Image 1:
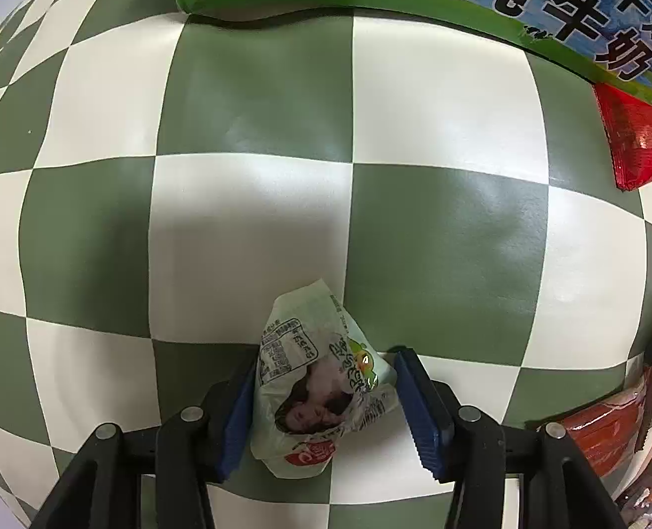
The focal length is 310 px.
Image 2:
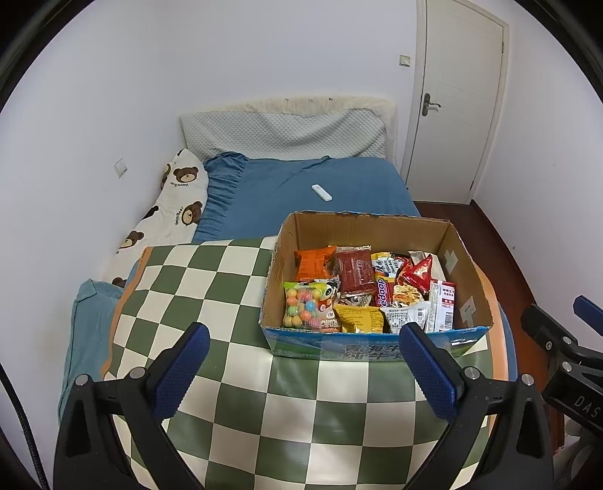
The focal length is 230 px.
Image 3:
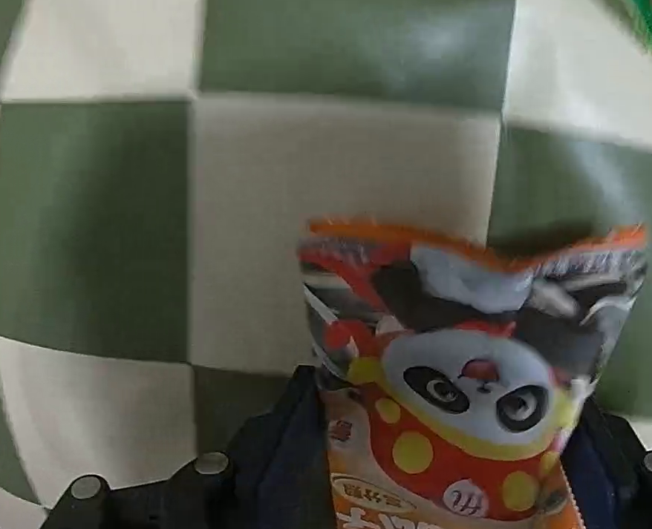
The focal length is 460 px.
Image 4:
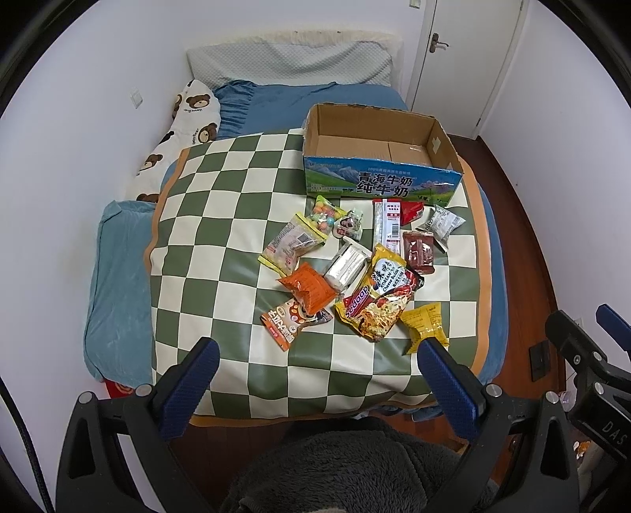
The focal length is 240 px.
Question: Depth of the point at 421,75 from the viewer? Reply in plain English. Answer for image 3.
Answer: From where the picture was taken, the point at 421,75 is about 0.089 m away.

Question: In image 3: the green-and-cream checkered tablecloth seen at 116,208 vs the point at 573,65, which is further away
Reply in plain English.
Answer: Comparing how far the green-and-cream checkered tablecloth seen at 116,208 and the point at 573,65 are from the camera, the farther is the green-and-cream checkered tablecloth seen at 116,208.

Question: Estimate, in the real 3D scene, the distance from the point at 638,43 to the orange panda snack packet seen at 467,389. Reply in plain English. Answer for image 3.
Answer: The estimated distance from the orange panda snack packet seen at 467,389 to the point at 638,43 is 0.087 m.

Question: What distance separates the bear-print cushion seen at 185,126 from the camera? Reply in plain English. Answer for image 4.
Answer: In camera coordinates, the bear-print cushion seen at 185,126 has a depth of 1.060 m.

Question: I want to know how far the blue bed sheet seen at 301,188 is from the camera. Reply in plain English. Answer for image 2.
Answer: The blue bed sheet seen at 301,188 sits 1.276 m from the camera.

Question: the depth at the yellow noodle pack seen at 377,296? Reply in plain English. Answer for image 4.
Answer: Relative to the camera, the yellow noodle pack seen at 377,296 sits at a depth of 0.433 m.

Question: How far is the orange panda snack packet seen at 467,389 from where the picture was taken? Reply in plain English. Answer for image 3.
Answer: The image puts the orange panda snack packet seen at 467,389 at a depth of 0.083 m.

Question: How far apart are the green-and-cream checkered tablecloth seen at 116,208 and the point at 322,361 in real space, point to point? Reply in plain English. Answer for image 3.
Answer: Between the green-and-cream checkered tablecloth seen at 116,208 and the point at 322,361, the distance is 0.066 m.

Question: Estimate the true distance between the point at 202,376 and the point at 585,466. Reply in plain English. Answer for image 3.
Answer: The point at 585,466 lies at a distance from the point at 202,376 of about 0.095 m.

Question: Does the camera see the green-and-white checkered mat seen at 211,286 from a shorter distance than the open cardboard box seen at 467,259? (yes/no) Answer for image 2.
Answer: No.

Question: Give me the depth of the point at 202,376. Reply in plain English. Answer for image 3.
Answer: The point at 202,376 lies at roughly 0.118 m from the camera.

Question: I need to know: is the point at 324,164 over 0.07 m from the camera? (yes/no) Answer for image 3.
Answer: Yes.

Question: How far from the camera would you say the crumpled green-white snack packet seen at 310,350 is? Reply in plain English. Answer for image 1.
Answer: Looking through the camera, the crumpled green-white snack packet seen at 310,350 is about 0.091 m away.

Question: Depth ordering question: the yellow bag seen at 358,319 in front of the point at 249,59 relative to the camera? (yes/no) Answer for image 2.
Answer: Yes.

